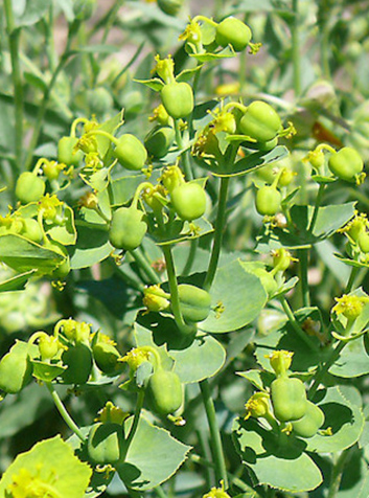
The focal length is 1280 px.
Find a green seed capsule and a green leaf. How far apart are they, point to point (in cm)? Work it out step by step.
Green seed capsule: at (289, 399), depth: about 12.7 cm
Green leaf: at (302, 224), depth: about 15.4 cm
Difference in the image plane: about 1.8 cm
Depth difference = 15.4 - 12.7 = 2.7 cm
Distance = sqrt(difference in the image plane^2 + depth difference^2) = sqrt(1.8^2 + 2.7^2) = 3.2 cm
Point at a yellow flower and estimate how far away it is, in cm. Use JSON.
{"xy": [349, 306], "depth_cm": 13.5}
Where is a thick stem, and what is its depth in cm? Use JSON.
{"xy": [217, 233], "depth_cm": 13.8}
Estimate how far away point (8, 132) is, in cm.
21.7
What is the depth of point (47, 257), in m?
0.130
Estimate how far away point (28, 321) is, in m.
0.208
